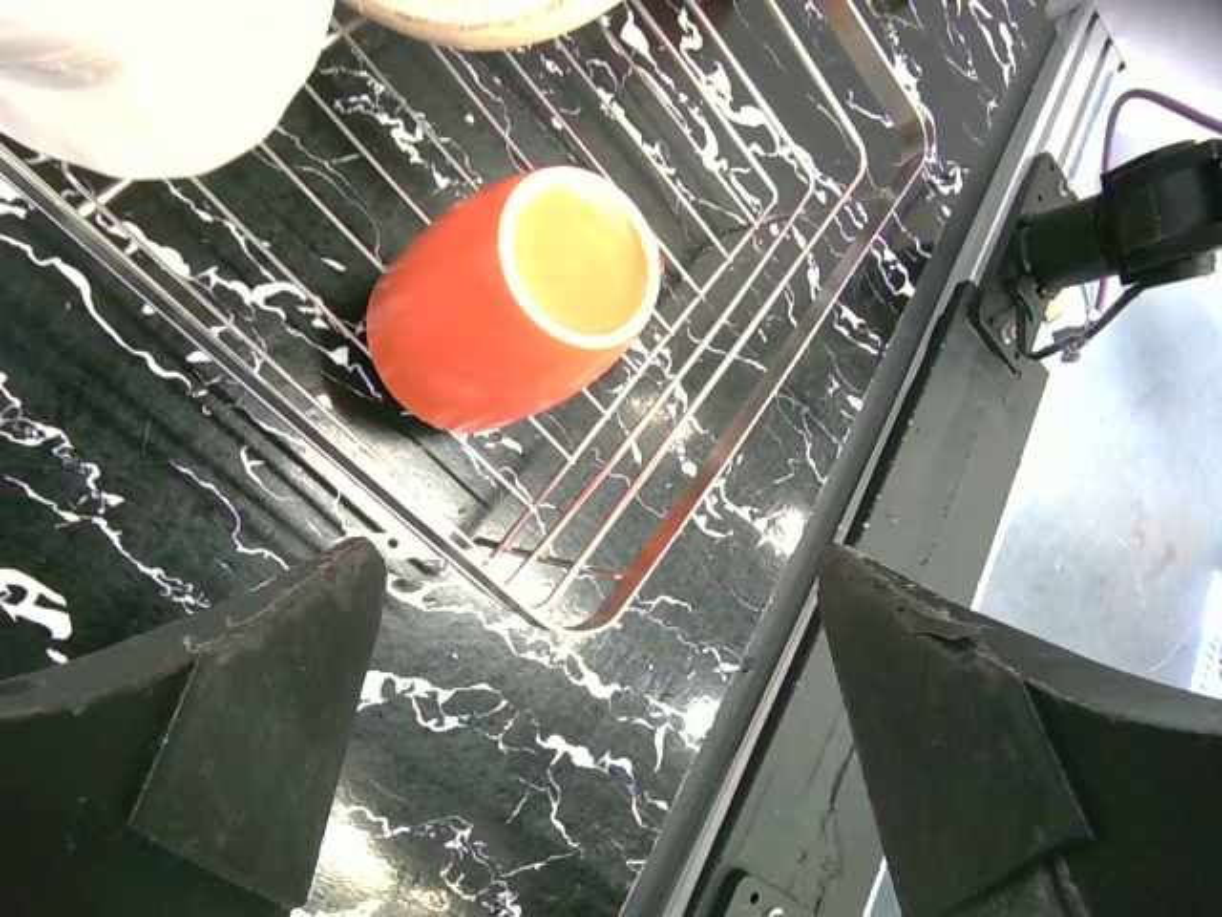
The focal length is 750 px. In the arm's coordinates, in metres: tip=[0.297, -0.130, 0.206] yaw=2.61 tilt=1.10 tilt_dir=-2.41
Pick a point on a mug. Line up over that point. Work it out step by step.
Mug: pixel (520, 297)
Spot straight below the gripper: (370, 566)
Error right in the picture ≈ 0.007 m
Error up in the picture ≈ 0.077 m
Picture right, in the arm's axes = (cos(yaw), sin(yaw)) = (cos(2.61), sin(2.61)) = (-0.862, 0.507)
Picture up, in the arm's axes = (-sin(yaw), cos(yaw)) = (-0.507, -0.862)
Move = error right × picture right + error up × picture up = 0.007 × (-0.862, 0.507) + 0.077 × (-0.507, -0.862) = (-0.045, -0.063) m
Target = tip + move = (0.297, -0.130) + (-0.045, -0.063) = (0.252, -0.193) m
Length of the move = √((-0.045)² + (-0.063)²) = 0.077 m
Lined up before the move (within 0.02 m)? 0.077 ≥ 0.02, so no
